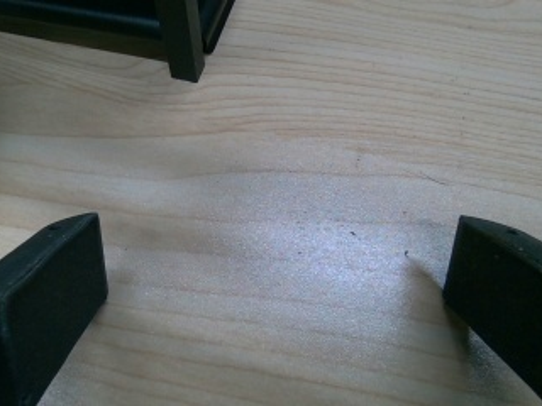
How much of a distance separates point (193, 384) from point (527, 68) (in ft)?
0.66

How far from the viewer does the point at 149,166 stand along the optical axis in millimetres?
155

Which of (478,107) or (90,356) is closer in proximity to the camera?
(90,356)

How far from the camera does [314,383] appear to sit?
12.6cm

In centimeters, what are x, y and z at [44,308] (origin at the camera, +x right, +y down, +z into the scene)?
(-4.5, 2.1, 7.0)

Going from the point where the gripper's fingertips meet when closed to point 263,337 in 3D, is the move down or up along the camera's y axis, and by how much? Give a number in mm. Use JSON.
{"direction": "down", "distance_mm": 41}

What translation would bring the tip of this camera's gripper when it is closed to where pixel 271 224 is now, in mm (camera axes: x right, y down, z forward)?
(0, 2, 34)

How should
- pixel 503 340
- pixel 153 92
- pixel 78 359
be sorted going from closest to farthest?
pixel 503 340 < pixel 78 359 < pixel 153 92

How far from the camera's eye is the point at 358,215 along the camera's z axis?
14.9cm

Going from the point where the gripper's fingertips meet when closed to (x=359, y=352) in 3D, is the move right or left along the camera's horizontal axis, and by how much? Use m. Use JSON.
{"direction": "right", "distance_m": 0.031}

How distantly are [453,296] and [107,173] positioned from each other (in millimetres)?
134

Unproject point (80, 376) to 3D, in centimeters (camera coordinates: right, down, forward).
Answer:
(-6.6, 6.0, 12.1)

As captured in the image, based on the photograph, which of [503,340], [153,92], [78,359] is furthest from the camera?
[153,92]

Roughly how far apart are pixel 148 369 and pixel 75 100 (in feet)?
0.41

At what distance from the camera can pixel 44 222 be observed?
144 mm

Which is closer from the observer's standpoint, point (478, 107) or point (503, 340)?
point (503, 340)

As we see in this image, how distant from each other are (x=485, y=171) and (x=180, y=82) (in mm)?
140

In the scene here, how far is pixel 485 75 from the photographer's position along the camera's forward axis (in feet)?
0.59

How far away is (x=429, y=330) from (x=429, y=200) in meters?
0.05

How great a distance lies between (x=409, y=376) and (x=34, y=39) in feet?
0.75

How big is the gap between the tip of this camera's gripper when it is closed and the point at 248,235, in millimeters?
34

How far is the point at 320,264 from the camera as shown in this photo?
0.463ft

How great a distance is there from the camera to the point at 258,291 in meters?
0.14

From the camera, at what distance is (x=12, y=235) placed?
5.53 inches

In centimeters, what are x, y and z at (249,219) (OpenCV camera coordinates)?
(-0.9, 0.6, 14.7)

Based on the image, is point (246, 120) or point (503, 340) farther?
point (246, 120)

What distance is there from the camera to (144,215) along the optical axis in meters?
0.15
